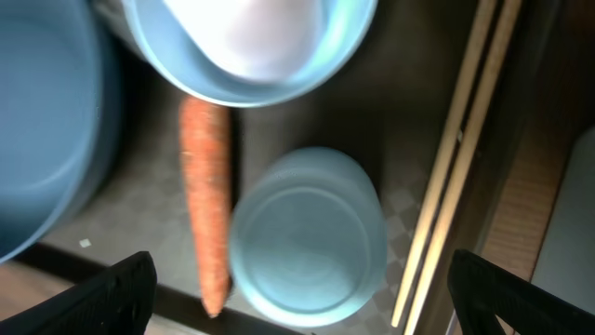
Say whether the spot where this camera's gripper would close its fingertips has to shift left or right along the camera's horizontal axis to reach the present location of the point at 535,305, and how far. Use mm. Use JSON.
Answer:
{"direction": "right", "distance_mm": 50}

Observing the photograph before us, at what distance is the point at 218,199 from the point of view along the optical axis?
0.17 meters

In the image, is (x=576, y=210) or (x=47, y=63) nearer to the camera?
(x=576, y=210)

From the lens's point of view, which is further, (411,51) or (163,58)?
(411,51)

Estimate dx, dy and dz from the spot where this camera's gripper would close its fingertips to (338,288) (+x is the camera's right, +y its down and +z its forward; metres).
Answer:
(0.015, 0.006, 0.007)

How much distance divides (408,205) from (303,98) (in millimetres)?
91

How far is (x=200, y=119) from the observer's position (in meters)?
0.17

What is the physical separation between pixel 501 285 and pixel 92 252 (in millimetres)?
230

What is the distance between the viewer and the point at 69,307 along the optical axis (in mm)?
61

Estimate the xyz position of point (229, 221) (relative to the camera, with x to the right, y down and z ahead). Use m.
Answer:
(-0.038, 0.032, 0.173)

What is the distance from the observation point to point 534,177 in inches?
6.89

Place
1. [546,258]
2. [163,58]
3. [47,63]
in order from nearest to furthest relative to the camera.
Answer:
[163,58] < [546,258] < [47,63]

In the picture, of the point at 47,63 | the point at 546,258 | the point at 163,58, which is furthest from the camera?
the point at 47,63

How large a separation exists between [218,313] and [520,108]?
0.705 feet

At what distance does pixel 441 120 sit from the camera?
17.7cm

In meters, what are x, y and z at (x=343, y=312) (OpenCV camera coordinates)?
(0.017, 0.050, 0.102)

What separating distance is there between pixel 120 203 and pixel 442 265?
20.8 cm

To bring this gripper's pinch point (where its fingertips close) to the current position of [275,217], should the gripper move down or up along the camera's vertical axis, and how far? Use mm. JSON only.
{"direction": "up", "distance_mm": 17}

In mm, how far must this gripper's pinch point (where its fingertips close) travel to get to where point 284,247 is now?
12

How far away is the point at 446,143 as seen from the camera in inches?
6.83

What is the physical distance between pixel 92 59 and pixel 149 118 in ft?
0.17

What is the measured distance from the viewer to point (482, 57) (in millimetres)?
170

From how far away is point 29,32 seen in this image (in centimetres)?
19.9

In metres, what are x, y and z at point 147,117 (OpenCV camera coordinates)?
(-0.096, -0.031, 0.195)

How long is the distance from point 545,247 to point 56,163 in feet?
1.02

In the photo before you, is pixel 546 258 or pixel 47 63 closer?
pixel 546 258

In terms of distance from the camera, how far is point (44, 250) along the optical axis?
20.6cm
